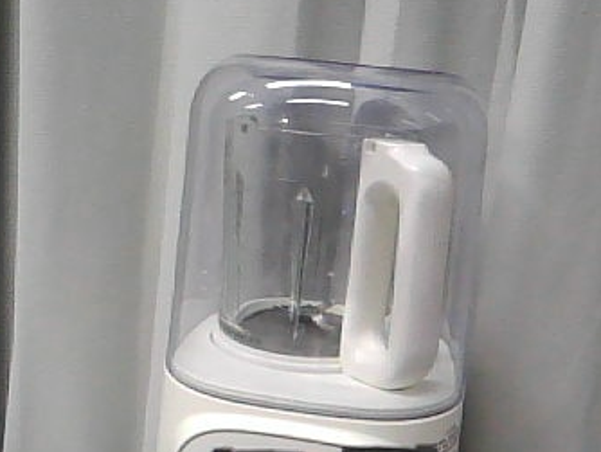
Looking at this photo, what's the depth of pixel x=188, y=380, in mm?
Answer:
542
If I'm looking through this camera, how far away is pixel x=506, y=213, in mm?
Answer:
659
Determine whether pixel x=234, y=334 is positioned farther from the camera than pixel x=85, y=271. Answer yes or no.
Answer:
no
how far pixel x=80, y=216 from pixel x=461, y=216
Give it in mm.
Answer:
329
